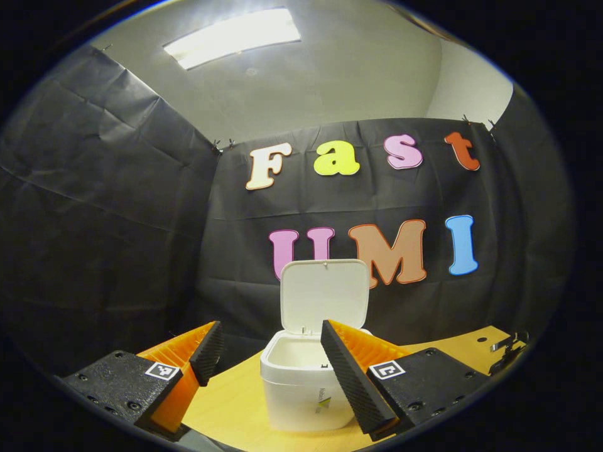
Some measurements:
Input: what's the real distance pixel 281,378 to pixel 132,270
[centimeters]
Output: 63.4
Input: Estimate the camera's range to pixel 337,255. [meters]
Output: 0.815
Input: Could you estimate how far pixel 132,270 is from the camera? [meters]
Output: 0.497
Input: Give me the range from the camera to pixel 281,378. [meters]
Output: 0.229
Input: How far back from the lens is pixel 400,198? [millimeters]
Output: 791
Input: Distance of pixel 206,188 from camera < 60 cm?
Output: No.
